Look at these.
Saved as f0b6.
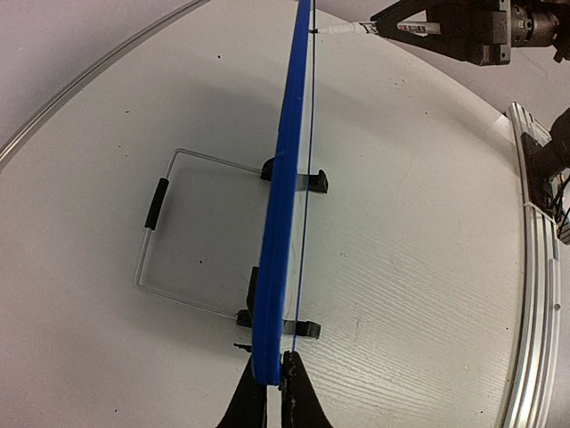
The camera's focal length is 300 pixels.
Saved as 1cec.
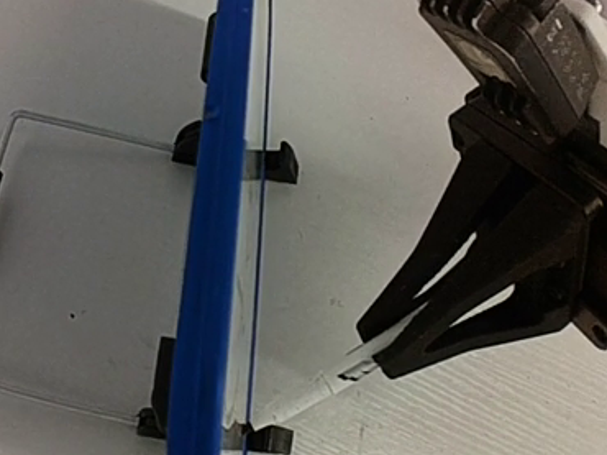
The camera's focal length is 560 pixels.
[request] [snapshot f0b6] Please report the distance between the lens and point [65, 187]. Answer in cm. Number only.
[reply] 29.5
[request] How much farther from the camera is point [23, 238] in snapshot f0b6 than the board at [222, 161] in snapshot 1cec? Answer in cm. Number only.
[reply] 18.8
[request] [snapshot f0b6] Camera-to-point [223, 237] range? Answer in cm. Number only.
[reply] 30.4
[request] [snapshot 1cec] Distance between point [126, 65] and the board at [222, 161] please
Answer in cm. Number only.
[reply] 31.8
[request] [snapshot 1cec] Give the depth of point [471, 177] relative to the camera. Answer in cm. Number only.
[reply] 19.4
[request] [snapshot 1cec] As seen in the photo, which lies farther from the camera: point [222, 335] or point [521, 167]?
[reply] point [521, 167]
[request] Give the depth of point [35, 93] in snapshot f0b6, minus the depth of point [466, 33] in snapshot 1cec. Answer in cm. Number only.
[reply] 19.6
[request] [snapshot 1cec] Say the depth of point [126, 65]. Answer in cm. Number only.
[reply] 35.1
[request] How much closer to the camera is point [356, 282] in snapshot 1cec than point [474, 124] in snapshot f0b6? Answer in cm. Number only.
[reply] 15.3
